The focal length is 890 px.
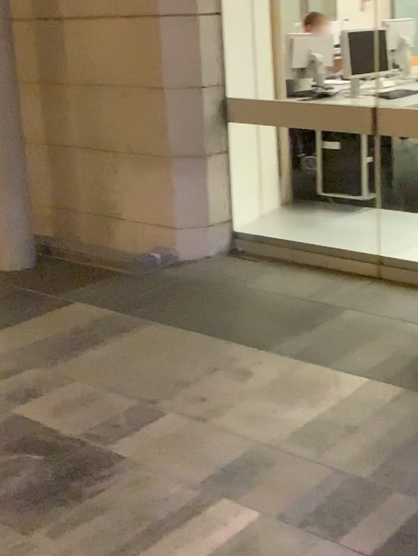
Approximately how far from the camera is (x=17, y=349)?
387cm

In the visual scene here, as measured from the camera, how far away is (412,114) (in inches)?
163

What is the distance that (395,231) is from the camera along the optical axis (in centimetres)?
474

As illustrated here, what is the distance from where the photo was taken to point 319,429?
299cm

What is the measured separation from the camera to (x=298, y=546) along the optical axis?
7.87 feet

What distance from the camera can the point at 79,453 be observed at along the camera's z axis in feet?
9.73

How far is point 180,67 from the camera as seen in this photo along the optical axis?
15.6ft

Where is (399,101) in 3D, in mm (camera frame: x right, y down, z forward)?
(909, -840, 4164)

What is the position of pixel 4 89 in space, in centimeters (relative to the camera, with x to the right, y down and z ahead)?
(-110, -102, 484)

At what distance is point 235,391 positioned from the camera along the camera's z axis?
3315 millimetres

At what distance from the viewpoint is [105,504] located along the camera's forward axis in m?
2.67

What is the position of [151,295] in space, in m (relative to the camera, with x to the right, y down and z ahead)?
(-0.28, 0.08, 4.45)
